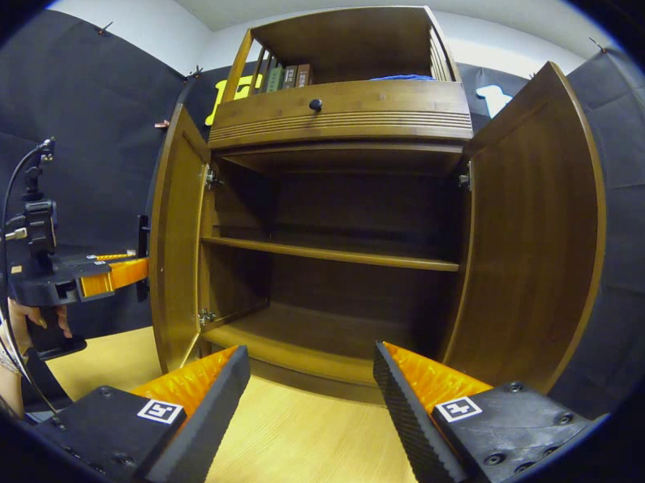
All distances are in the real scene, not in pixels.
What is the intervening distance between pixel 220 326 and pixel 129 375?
12.22 inches

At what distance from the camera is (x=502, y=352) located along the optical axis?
0.20 metres

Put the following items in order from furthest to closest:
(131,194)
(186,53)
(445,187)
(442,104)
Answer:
(186,53), (131,194), (445,187), (442,104)

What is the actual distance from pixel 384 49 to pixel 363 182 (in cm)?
57.2

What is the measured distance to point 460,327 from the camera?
0.34m

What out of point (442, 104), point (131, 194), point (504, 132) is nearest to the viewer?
point (504, 132)

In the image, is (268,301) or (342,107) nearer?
(342,107)

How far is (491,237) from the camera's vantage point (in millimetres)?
284

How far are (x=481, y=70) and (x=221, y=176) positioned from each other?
1285mm

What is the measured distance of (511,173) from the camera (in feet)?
0.74

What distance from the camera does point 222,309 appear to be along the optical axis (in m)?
0.61

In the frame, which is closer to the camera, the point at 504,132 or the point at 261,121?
the point at 504,132

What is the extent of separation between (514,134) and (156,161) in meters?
1.26

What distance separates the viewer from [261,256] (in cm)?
75.4

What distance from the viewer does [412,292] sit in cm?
71.0

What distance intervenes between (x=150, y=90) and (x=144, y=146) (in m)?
0.34

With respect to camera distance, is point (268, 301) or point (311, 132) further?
point (268, 301)

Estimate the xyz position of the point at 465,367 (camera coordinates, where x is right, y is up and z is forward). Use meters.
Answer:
(0.202, -0.201, 0.283)

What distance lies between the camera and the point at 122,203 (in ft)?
2.65

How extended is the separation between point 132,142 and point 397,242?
1124 mm

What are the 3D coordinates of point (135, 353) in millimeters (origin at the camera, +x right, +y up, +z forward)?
(-532, -379, 536)

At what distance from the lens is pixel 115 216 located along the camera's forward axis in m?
0.79

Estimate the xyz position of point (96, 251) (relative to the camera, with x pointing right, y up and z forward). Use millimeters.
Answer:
(-864, -56, 712)
